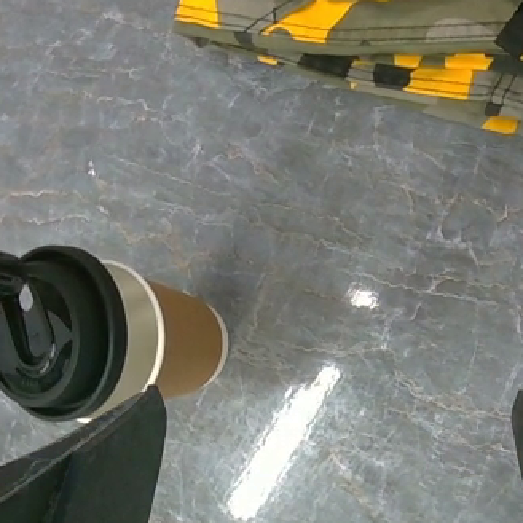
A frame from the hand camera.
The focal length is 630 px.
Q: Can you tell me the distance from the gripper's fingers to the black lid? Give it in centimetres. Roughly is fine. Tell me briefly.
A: Something like 20cm.
